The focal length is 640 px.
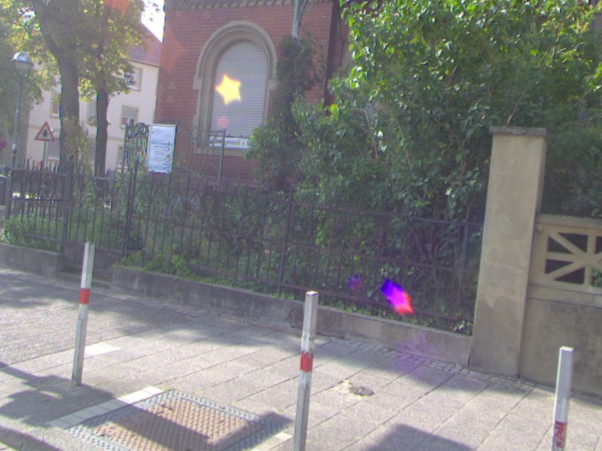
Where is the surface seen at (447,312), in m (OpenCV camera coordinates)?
(1.35, 0.77, 5.95)

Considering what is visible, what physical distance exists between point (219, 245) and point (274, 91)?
542 cm

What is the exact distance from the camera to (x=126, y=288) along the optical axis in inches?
294

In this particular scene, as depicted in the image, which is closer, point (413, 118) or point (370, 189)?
point (413, 118)

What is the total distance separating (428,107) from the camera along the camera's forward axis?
20.5ft

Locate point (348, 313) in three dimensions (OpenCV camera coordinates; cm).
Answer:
(46, 82, 624)

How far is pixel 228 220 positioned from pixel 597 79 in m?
5.35

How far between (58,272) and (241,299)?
9.16 ft

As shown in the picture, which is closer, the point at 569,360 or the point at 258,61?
the point at 569,360

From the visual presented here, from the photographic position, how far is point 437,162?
6008 mm

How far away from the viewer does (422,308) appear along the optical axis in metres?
6.10

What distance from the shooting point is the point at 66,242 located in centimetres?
812

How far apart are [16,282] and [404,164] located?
4.86m

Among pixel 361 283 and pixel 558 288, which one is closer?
pixel 558 288

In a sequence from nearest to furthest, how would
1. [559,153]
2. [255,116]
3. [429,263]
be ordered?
[429,263]
[559,153]
[255,116]

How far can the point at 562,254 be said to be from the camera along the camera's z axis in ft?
20.3

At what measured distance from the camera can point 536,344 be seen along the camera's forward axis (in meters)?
5.44

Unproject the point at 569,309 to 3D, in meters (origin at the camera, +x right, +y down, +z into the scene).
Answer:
(2.20, 0.66, 5.32)

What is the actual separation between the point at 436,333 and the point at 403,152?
5.94 ft

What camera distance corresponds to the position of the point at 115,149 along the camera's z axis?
48733 mm

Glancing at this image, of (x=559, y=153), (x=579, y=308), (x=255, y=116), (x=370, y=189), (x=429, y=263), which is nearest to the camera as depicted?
(x=579, y=308)

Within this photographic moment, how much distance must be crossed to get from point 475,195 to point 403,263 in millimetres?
906

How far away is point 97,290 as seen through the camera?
7504 millimetres
